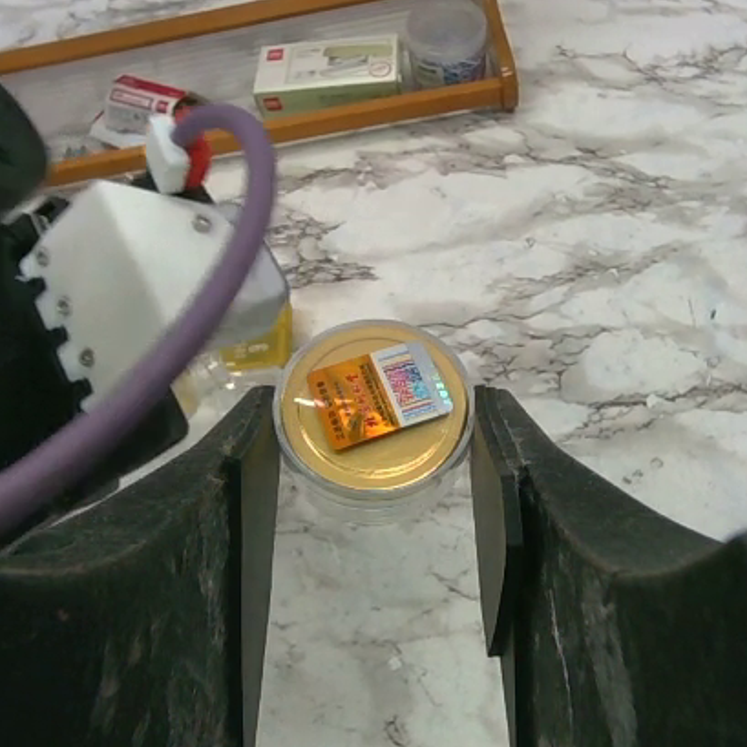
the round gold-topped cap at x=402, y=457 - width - 3.6 cm
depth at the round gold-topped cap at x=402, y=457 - 13.2 cm
